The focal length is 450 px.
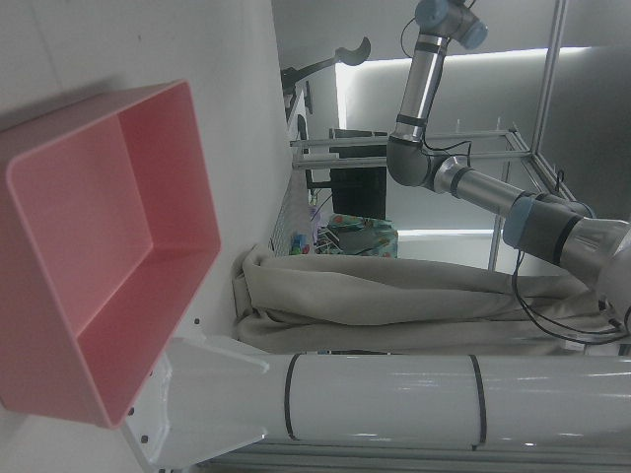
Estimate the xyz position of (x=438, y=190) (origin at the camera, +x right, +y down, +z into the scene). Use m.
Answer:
(0.350, -0.127, 1.320)

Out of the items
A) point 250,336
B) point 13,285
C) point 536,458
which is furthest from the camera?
point 250,336

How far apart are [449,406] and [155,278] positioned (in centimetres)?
42.1

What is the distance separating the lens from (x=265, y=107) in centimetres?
138.6

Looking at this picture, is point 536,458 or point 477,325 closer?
point 536,458

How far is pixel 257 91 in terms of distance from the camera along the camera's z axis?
1293 mm

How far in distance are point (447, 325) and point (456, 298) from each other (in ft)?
0.219

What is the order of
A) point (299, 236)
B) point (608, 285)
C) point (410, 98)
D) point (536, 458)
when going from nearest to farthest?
point (536, 458) → point (608, 285) → point (410, 98) → point (299, 236)

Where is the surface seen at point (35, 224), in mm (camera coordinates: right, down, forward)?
(-266, -10, 429)

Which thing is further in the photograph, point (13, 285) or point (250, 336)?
point (250, 336)

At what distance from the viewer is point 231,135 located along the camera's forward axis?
3.400ft

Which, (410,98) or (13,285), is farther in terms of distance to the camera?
(410,98)

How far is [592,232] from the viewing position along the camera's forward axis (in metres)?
0.869

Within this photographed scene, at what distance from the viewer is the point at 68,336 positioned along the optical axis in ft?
1.079

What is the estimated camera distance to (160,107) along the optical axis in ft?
1.847

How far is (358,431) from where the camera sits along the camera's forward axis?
2.060 feet

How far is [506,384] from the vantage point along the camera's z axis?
0.607m

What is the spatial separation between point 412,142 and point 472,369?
0.742m

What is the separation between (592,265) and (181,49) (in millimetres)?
837

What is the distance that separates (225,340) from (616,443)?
59.4 centimetres

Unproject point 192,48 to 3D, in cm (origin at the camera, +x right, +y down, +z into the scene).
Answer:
(-22.7, -33.8, 82.7)

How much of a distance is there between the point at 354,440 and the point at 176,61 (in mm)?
656

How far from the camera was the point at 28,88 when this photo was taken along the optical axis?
42.7 cm
